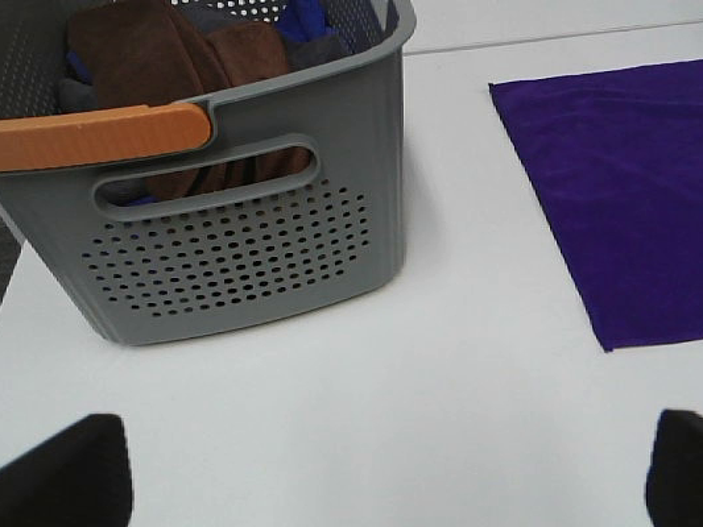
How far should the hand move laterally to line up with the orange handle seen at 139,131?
0.115 meters left.

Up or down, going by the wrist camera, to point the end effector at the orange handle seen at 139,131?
Up.

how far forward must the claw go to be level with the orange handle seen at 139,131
Roughly 0.215 meters.

